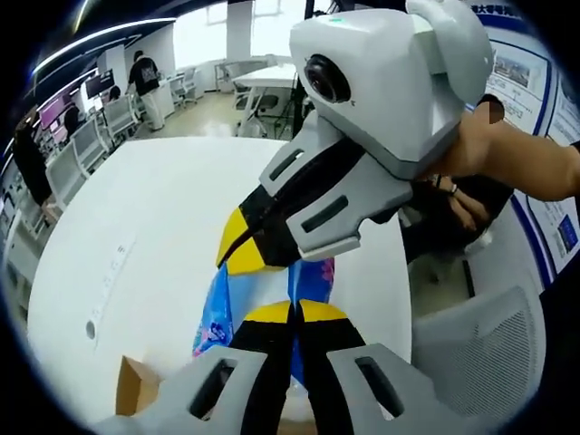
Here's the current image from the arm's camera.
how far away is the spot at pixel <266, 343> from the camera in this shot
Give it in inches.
Maybe 2.5 inches.
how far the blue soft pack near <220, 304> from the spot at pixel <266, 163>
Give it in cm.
It's about 43.6 centimetres.
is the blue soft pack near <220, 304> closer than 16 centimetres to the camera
yes
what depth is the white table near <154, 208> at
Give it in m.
Approximately 0.369 metres.
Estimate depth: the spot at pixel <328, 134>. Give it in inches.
4.1 inches.
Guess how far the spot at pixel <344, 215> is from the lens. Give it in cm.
Somewhere near 8.9 centimetres.
